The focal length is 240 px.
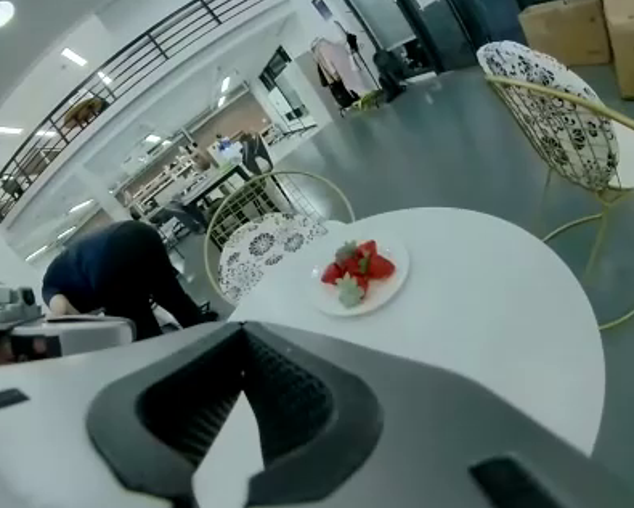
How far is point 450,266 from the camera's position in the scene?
0.28 meters

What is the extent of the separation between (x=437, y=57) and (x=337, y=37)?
169.6cm

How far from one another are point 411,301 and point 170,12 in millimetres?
5531

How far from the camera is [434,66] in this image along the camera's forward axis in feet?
9.74

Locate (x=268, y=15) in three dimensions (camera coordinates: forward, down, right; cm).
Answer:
(323.9, -450.1, -61.9)

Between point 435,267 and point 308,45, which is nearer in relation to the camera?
point 435,267

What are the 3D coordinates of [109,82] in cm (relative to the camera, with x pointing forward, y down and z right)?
(259.2, -303.7, -357.7)

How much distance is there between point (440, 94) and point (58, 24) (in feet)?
20.32

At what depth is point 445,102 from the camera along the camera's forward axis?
244.3 cm

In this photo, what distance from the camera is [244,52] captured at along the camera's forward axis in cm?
363.6

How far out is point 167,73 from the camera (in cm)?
296.0

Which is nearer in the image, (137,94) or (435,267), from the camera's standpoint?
(435,267)

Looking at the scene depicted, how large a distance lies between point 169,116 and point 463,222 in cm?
509.1

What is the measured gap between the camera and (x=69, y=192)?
301.6cm

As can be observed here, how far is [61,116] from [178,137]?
2458mm

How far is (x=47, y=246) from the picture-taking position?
3.11m

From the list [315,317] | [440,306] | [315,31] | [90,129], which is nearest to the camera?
[440,306]

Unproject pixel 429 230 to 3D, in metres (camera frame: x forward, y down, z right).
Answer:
(0.329, -0.028, 0.152)

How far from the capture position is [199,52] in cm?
305.8

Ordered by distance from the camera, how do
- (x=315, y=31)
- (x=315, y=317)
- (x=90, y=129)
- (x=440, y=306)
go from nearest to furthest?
(x=440, y=306) → (x=315, y=317) → (x=90, y=129) → (x=315, y=31)

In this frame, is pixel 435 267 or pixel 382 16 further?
pixel 382 16

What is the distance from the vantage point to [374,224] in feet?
1.31

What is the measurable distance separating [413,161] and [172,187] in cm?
396.7
